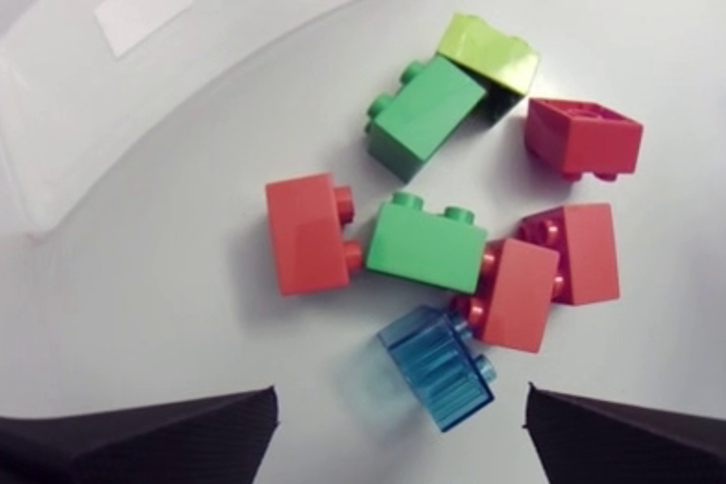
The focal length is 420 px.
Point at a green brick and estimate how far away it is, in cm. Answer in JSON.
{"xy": [423, 246], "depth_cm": 11.5}
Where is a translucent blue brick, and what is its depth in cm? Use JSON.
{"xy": [447, 375], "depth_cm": 11.9}
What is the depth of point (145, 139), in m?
0.13
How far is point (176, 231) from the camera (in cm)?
13.5
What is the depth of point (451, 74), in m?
0.11
